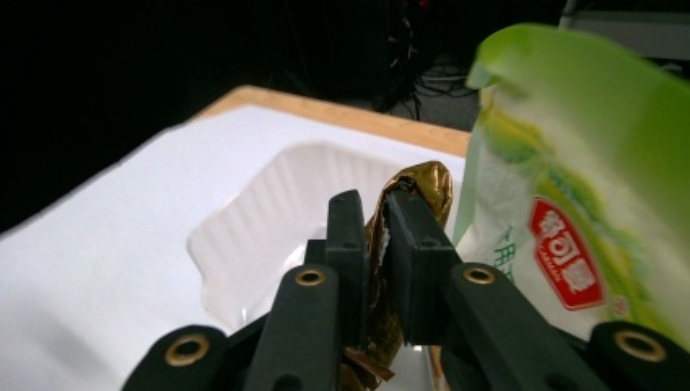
Find the green-and-white packet and give the pixel.
572,163
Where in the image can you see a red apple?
I can't answer that: there isn't a red apple in the photo.
Locate any container and estimate the distance from the camera (millimeters).
262,220, 275 mm
